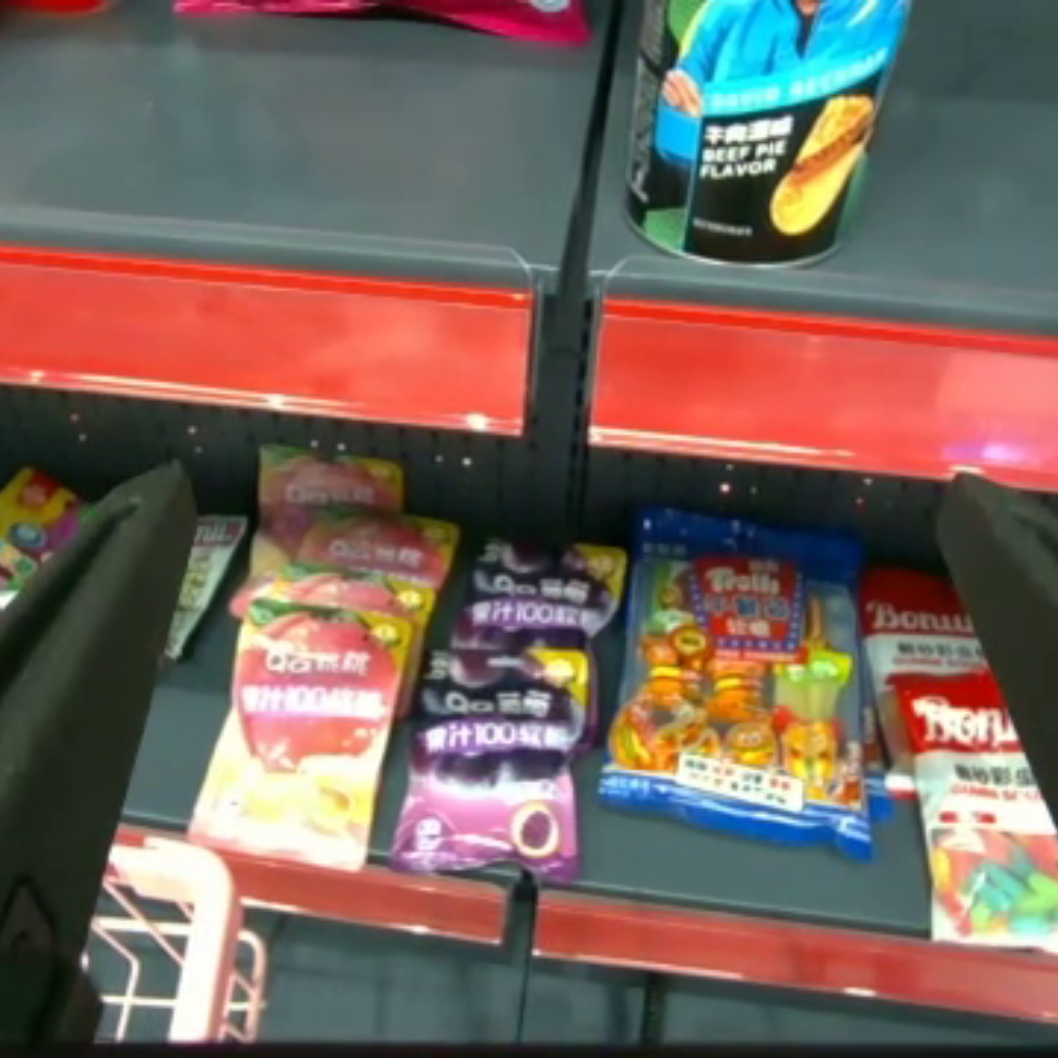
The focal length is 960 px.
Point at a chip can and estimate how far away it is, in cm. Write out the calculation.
Location: (759, 77)
Edges: (634, 121), (869, 135)
Span in the image = √((869 - 634)² + (135 - 121)²) = 235 px
Real span ≈ 6.0 cm
Distance = focal length × real span / span in the image = 960 × 6.0 / 235 = 24.5 cm
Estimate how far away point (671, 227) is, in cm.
25.9
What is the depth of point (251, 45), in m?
0.37
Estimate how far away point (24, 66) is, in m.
0.36
